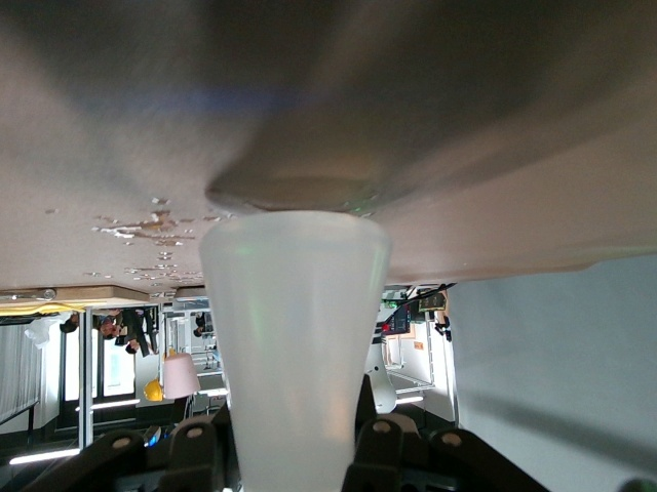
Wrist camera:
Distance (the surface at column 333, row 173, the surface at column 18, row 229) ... 137 millimetres
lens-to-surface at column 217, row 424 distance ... 121 millimetres
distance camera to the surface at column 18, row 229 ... 161 millimetres
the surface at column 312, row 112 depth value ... 79 millimetres
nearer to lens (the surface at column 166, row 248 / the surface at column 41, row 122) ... the surface at column 41, row 122
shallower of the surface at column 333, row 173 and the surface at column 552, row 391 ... the surface at column 333, row 173
